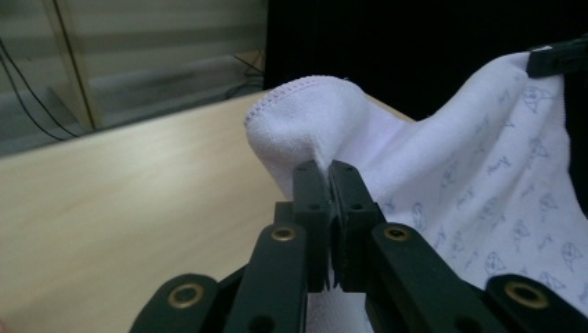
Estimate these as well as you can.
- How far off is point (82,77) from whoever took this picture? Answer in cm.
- 122.2 cm
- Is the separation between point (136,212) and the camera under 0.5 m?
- Yes
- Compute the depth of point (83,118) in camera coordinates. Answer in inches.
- 51.9 in
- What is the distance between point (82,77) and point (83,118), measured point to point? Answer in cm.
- 19.2 cm
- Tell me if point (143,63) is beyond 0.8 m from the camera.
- Yes
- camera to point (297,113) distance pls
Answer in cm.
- 13.9 cm
